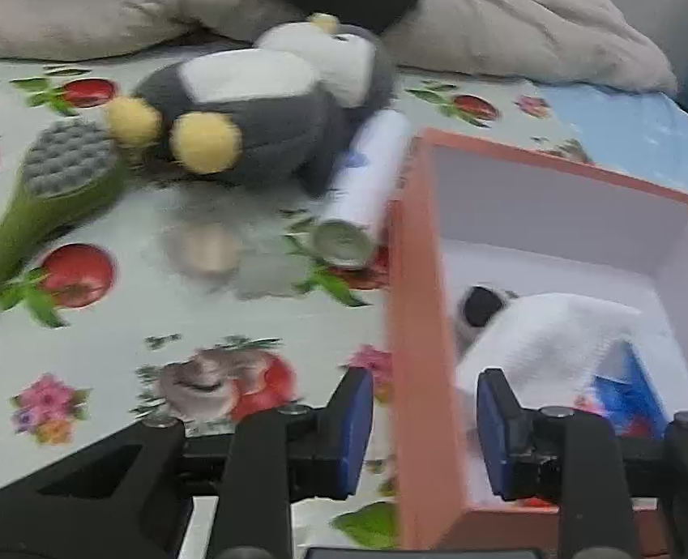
Determine whether the point at x=651, y=406 is positioned at a distance of less than 640 mm from the camera. Return a boolean.
Answer: True
How far is the point at x=314, y=32 from me, looking through this camera? No need to be exact.
Answer: 599 mm.
what is distance of the point at x=608, y=462 to the camera
No need to be exact.
Answer: 81 mm.
Find the distance between the point at x=375, y=470 and the camera. No need to be exact.
Answer: 417 mm.
how far between the point at x=112, y=217 and the point at x=138, y=467
No need to be exact.
Answer: 479 mm.
Which of the point at x=569, y=505 or the point at x=112, y=217 is the shorter distance from the camera?
Answer: The point at x=569, y=505.
What's the camera depth reading for the point at x=138, y=467? No need to be exact.
Answer: 84 mm.
What's the distance between the point at x=375, y=470 and the point at x=608, y=462? No need to be exact.
Answer: 353 mm.
